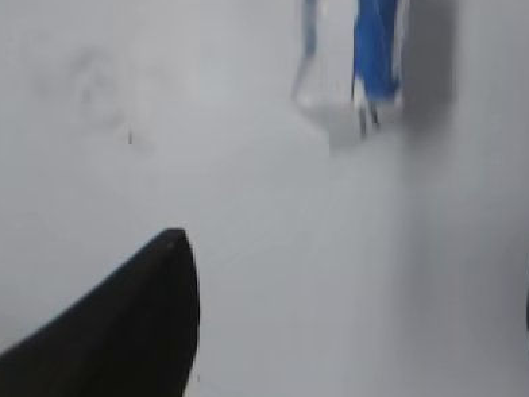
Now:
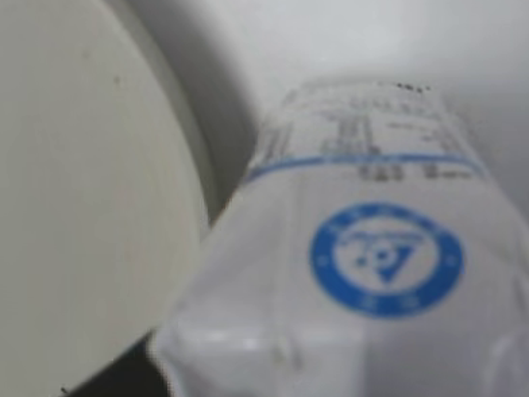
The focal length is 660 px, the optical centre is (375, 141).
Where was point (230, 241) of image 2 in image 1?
moved
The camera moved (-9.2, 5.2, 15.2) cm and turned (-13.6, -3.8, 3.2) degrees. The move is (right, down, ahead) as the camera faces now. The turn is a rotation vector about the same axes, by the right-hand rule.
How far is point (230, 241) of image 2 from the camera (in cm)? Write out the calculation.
In image 1: it moved, so can't triangulate
Depth by eye ≈ 8.2 cm
